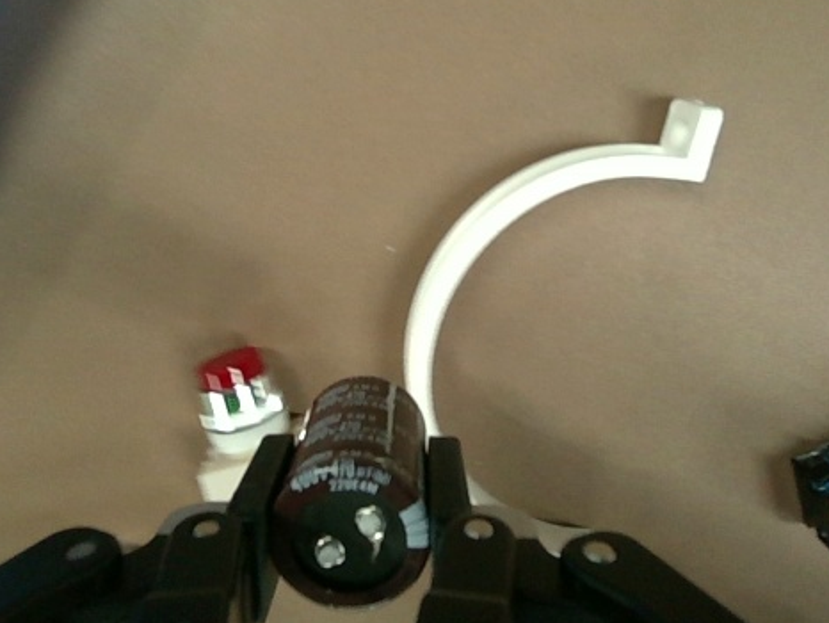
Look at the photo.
Q: How far should the jaws open to grab the capacitor? In inches, please. No need to be exact. Reply in plain English.
A: The span of the capacitor from edge to edge is 1 in.
Q: What is the real-world size of the capacitor at its longest? In inches, please. No need to be exact. Reply in plain English.
A: The object referred to as the capacitor is roughly 2 in long.
Q: What distance is the capacitor from the camera at? In inches, please. No need to be exact. Reply in plain English.
A: The range from the camera to the capacitor is 5 in.
